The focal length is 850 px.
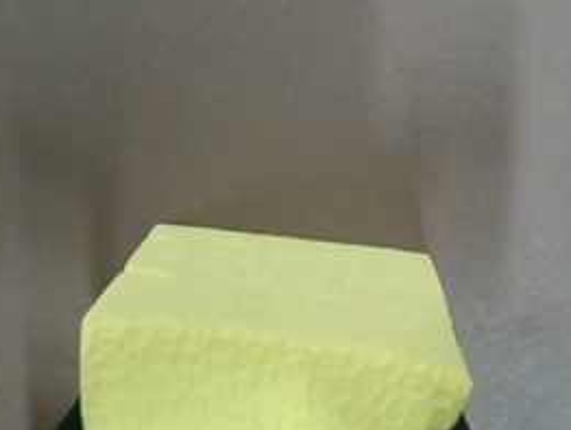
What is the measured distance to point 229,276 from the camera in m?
0.15

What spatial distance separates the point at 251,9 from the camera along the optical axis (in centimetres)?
17.8

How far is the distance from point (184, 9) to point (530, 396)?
11.5 cm

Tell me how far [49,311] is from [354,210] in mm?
72

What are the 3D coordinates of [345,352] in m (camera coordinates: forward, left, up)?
(0.129, -0.009, -0.020)

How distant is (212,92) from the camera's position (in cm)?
18.2

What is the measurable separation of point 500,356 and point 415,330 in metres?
0.06

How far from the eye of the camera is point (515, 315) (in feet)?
0.62

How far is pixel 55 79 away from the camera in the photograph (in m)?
0.18

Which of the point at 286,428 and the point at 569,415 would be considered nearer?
the point at 286,428

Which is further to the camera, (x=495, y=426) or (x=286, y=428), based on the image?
(x=495, y=426)

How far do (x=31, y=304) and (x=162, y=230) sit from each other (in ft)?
0.12

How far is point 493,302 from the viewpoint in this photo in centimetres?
18.8

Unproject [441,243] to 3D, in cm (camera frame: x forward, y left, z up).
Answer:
(18.6, -3.4, -0.6)

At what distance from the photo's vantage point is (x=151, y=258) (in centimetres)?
15.9

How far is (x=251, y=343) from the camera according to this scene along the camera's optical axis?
0.422 ft

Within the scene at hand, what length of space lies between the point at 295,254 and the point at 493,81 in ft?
0.18

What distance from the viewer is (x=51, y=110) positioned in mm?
185

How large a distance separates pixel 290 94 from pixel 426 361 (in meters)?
0.07

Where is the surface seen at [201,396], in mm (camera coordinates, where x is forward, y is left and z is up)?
(131, 12, -27)

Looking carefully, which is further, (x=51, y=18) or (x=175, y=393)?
(x=51, y=18)
